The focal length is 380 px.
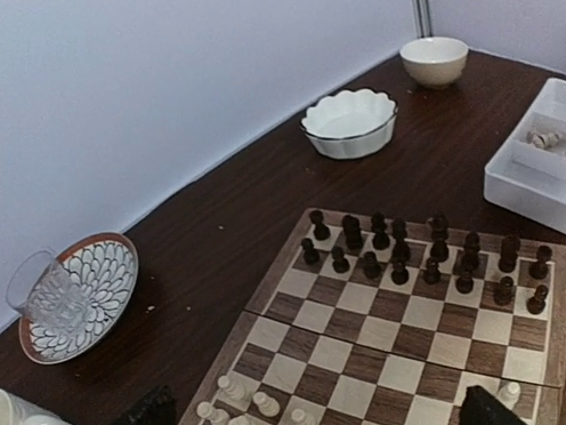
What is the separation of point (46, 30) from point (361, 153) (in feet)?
1.520

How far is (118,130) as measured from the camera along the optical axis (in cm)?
52.9

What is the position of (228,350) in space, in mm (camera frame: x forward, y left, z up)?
(334, 51, -125)

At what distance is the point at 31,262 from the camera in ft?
1.354

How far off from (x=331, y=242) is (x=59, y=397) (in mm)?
372

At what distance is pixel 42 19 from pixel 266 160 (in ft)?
1.275

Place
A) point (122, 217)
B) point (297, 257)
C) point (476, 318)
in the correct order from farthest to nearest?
point (122, 217) > point (297, 257) > point (476, 318)

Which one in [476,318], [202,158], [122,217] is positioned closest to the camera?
[476,318]

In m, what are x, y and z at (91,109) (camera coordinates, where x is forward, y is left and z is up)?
(0.492, 0.275, 0.146)

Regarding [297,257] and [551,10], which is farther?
[551,10]

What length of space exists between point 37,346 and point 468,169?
0.594 metres

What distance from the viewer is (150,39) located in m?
0.498

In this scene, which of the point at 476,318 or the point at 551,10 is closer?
the point at 476,318

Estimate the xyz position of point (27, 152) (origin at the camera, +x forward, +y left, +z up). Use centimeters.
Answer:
(45.9, 36.2, 8.3)

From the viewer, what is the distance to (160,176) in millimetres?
600

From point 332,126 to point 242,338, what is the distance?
0.359m

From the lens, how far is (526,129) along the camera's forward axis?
0.421 meters

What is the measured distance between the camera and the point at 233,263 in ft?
1.468

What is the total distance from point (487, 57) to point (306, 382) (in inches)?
26.54

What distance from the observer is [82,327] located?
42.8 centimetres

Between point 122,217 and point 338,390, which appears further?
point 122,217

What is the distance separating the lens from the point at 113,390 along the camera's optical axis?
0.364 metres

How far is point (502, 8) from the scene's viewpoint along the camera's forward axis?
610 millimetres
